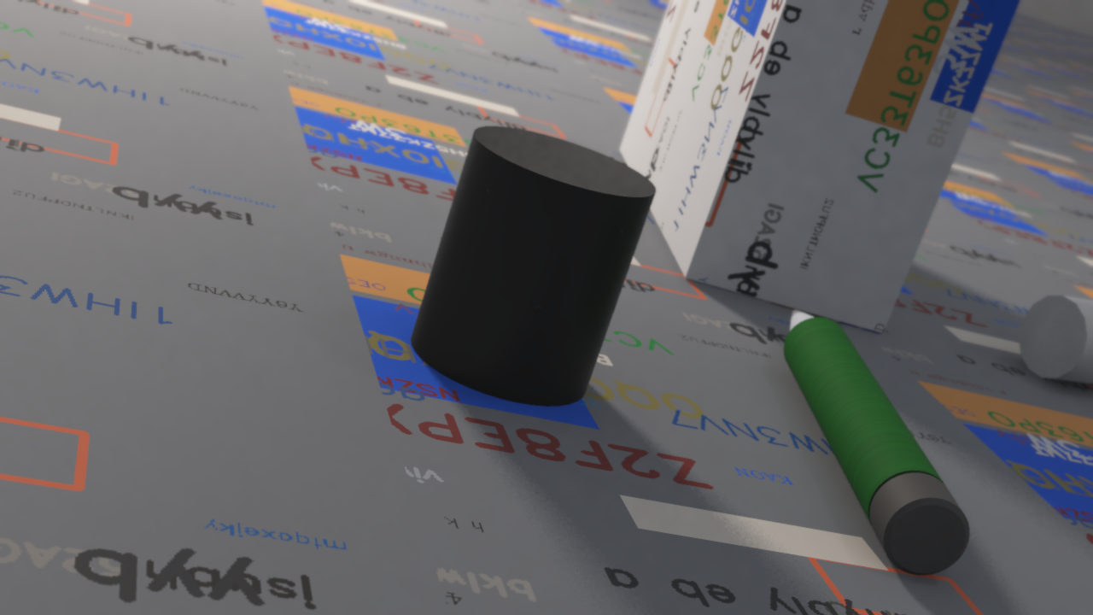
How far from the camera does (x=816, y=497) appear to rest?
0.983 ft

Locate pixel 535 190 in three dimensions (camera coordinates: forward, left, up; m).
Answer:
(0.283, 0.002, 0.022)

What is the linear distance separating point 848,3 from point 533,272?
157 millimetres

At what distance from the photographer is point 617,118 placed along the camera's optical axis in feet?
2.051

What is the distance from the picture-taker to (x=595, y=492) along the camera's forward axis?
0.881 feet

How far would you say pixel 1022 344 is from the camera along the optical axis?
447 mm

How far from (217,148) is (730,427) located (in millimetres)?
164

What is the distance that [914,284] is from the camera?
508mm

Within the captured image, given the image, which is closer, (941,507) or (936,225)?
(941,507)

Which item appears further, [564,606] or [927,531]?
[927,531]

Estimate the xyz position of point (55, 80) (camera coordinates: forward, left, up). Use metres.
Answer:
(0.410, 0.136, 0.063)

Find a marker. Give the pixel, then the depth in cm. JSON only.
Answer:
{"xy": [875, 449], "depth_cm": 29.6}

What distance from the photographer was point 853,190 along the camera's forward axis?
415 millimetres

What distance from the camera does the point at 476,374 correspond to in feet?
0.967

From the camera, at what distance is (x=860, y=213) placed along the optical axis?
418 mm

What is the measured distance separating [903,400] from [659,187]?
0.428 ft

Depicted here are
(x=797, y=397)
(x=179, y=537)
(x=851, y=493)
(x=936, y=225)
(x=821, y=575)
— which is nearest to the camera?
(x=179, y=537)

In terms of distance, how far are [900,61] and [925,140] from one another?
2.4cm
